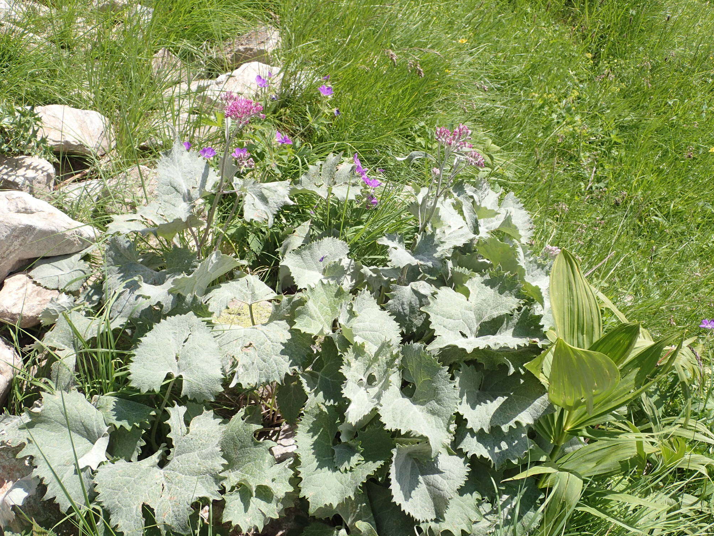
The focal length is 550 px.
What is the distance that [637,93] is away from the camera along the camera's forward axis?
428cm

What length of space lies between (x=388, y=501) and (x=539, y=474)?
55 centimetres

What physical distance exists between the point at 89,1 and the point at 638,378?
3.39m

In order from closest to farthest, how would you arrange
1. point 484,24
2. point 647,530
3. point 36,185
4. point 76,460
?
point 76,460 < point 647,530 < point 36,185 < point 484,24

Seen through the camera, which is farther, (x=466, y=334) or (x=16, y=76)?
(x=16, y=76)

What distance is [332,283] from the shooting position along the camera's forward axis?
185 cm

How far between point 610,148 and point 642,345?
2372 millimetres

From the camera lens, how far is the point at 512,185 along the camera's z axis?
327cm

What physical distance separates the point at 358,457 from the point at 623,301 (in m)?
1.78

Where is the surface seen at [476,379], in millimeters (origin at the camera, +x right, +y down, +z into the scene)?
(393, 365, 1806)

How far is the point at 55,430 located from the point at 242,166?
1.03 meters

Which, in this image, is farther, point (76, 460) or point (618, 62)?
point (618, 62)

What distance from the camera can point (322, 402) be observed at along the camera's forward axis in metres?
1.73

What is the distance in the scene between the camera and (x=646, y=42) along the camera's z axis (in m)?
4.75

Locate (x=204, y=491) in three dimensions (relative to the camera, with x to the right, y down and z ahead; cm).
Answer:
(-41, 60, 148)

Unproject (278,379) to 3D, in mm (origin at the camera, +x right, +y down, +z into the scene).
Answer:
(-234, 335, 1649)

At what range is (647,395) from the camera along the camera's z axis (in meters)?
2.19

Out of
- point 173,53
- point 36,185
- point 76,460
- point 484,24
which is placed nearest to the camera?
point 76,460

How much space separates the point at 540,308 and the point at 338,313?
2.55 ft

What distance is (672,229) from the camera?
11.3 feet

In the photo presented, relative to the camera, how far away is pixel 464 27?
4.11 meters

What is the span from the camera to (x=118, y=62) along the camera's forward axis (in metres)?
2.80

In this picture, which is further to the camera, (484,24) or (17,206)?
(484,24)
